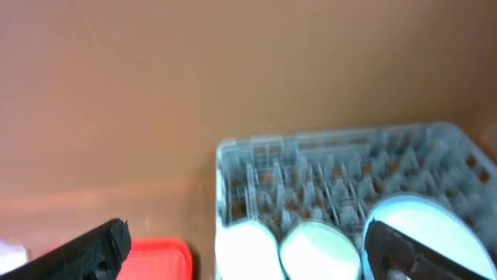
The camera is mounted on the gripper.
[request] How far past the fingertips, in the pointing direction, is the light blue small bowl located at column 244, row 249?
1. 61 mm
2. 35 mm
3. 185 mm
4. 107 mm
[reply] 3
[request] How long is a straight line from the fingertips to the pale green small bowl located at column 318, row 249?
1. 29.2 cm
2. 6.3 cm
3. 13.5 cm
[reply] 1
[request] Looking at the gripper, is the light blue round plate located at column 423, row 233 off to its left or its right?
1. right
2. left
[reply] 1
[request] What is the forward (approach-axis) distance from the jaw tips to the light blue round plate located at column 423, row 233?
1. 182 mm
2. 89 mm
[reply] 1
